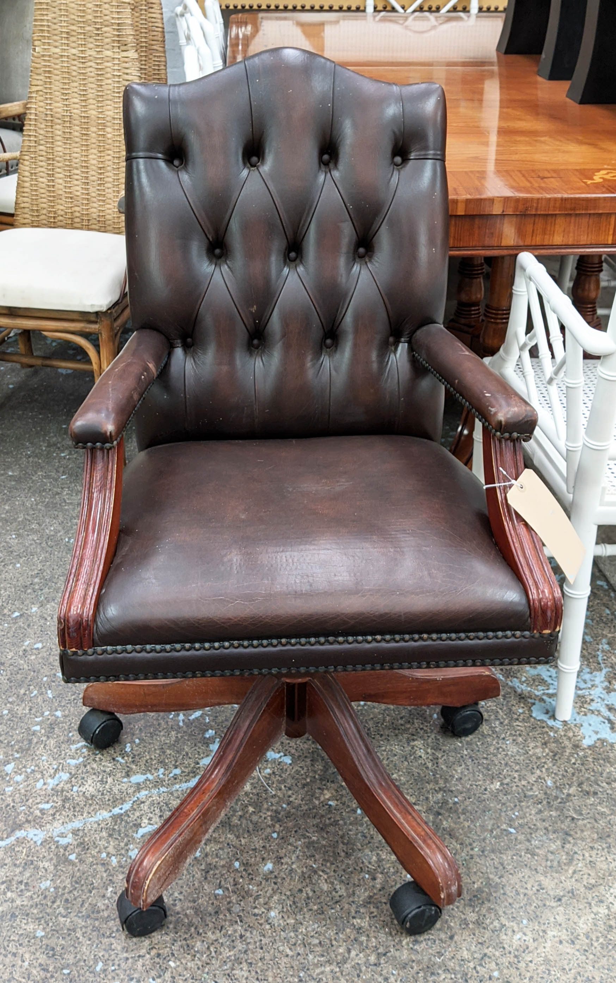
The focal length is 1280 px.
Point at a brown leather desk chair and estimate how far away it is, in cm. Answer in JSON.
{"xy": [293, 455], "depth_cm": 168.1}
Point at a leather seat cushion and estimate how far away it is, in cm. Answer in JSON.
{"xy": [303, 545], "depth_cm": 146.1}
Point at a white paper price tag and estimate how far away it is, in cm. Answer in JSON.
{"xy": [547, 521], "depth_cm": 146.2}
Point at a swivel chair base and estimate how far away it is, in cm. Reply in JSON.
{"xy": [336, 741], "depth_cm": 162.0}
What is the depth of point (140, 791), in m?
1.731
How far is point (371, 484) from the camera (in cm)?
158.4
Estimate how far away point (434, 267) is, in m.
1.728
